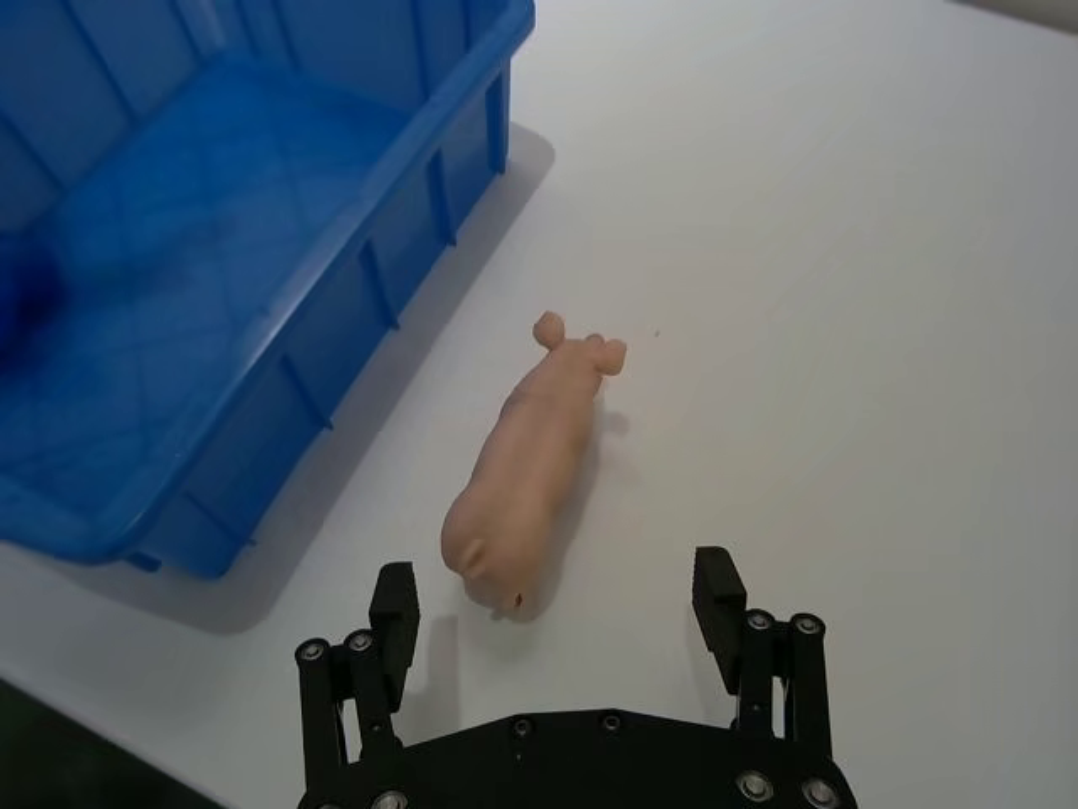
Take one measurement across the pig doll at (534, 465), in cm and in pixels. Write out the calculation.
Real span ≈ 2.8 cm
Edges: (484, 445), (573, 481)
Apparent span = sqrt((573 - 484)^2 + (481 - 445)^2) = 96 px
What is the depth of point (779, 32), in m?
0.36
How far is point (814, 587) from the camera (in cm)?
22.1
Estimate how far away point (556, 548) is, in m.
0.22
